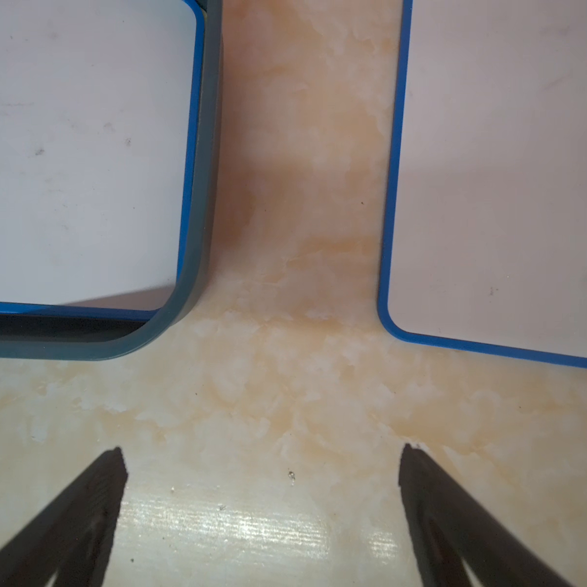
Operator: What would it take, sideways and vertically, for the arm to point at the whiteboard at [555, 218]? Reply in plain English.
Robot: Getting the TCP in line with the whiteboard at [555, 218] takes 0.192 metres to the right and 0.031 metres up.
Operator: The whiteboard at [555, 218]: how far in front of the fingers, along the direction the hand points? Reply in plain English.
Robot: Looking down the gripper's axis, the fingertips are behind the whiteboard at [555, 218] by 0.147 metres.
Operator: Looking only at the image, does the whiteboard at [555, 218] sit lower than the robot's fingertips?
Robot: No.
